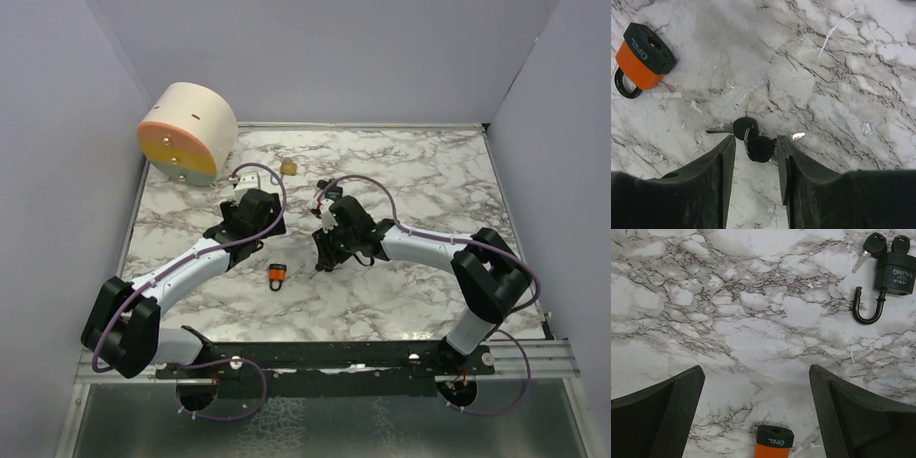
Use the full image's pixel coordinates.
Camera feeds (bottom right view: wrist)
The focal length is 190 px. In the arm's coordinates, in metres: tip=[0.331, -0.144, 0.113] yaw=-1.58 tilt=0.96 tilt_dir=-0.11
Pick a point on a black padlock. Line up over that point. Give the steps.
Black padlock: pixel (896, 272)
Going straight down, the gripper lands at: (748, 365)
Offset right in the image ≈ 0.199 m
Offset up in the image ≈ 0.125 m
Image right, in the arm's axes = (cos(yaw), sin(yaw)) = (cos(-1.58), sin(-1.58)) = (-0.009, -1.000)
Image up, in the arm's axes = (-sin(yaw), cos(yaw)) = (1.000, -0.009)
Move = offset right × image right + offset up × image up = 0.199 × (-0.009, -1.000) + 0.125 × (1.000, -0.009) = (0.123, -0.200) m
Goal = tip + move = (0.331, -0.144) + (0.123, -0.200) = (0.454, -0.344) m
Length of the move = √(0.123² + (-0.200)²) = 0.235 m
Lined up before the move (within 0.02 m)? 0.235 ≥ 0.02, so no
